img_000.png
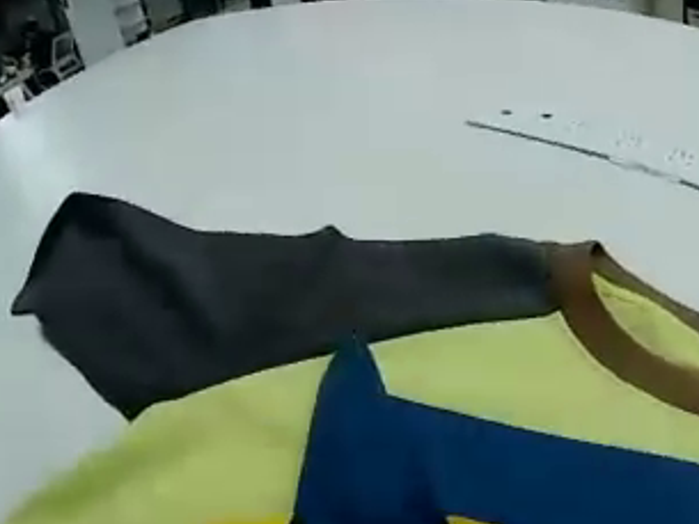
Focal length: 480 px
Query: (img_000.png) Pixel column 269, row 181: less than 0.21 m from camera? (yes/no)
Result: No.
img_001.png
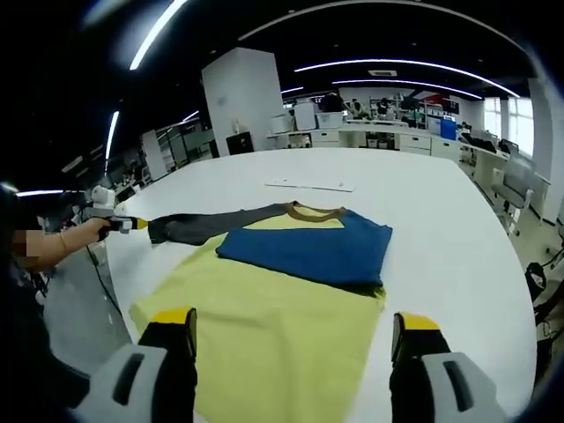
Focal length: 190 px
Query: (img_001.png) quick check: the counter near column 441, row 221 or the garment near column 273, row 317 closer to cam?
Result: The garment.
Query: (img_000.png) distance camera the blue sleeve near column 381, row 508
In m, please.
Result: 0.144 m.
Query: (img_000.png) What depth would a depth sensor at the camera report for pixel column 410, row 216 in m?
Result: 0.284 m.
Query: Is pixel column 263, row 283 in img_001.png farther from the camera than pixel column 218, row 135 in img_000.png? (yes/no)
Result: No.
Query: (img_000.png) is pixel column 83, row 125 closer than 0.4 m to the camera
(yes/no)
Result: No.
